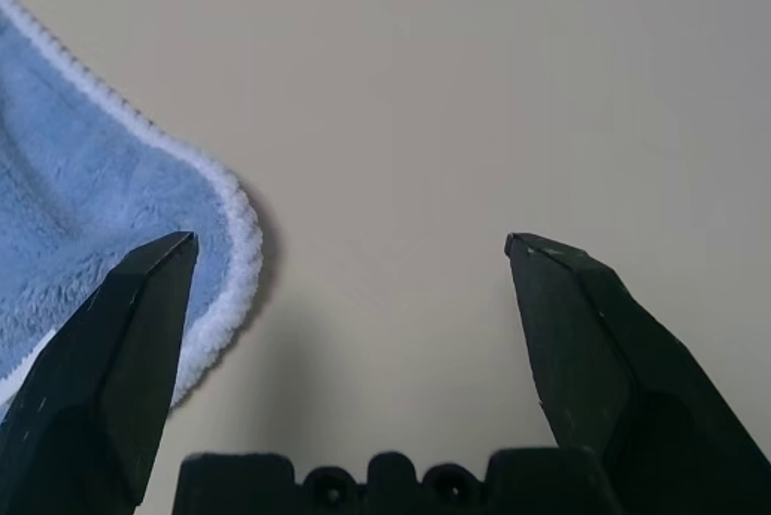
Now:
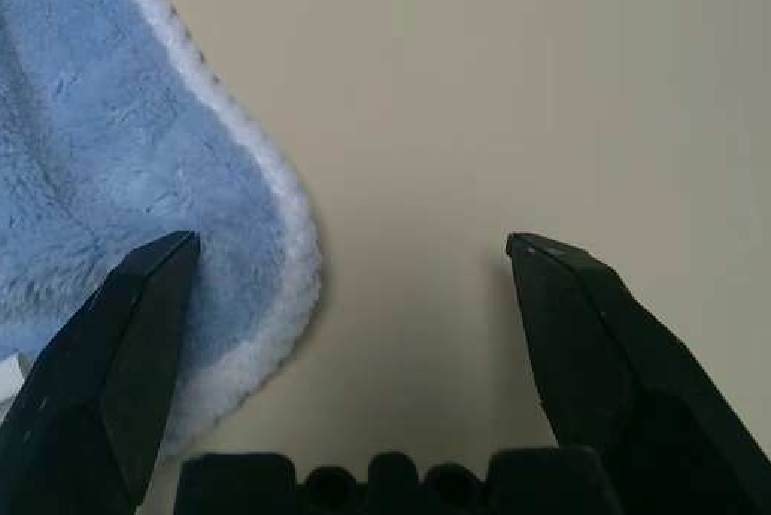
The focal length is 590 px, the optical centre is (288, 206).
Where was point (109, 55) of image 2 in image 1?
[85, 139]
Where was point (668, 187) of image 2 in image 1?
[533, 95]
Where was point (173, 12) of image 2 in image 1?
[124, 101]
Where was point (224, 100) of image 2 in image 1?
[168, 141]
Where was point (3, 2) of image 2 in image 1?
[10, 129]
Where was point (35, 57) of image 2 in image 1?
[37, 155]
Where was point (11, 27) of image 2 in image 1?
[18, 142]
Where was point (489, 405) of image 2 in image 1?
[433, 291]
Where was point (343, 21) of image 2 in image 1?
[242, 69]
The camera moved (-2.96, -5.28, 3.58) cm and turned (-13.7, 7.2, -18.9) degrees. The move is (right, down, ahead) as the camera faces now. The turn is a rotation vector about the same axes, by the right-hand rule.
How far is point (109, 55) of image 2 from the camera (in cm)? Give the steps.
Match in image 1: (85, 139)
Lens distortion: small
Without the rotation = (85, 139) rotated by (13.7, -7.2, 18.9) degrees = (43, -102)
Parallax in y = -102 − 55 = -157 px
Pixels from centre = -102 − 206 = -308 px
Depth = (focal length × move down − pixels from centre × move ahead) ÷ parallax = (590 × (-5.28) − (-308) × 3.58) ÷ (-157) = (-3115.2 − (-1102.64)) ÷ (-157) = -2012.56 ÷ (-157) = 12.8 cm
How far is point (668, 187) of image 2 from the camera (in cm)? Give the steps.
Match in image 1: (533, 95)
Lens distortion: small
Without the rotation = (533, 95) rotated by (13.7, -7.2, 18.9) degrees = (508, 28)
Parallax in x = 508 − 668 = -160 px
Pixels from centre = 508 − 288 = 220 px
Depth = (focal length × move right − pixels from centre × move ahead) ÷ parallax = (590 × (-2.96) − 220 × 3.58) ÷ (-160) = (-1746.4 − 787.6) ÷ (-160) = -2534 ÷ (-160) = 15.8 cm
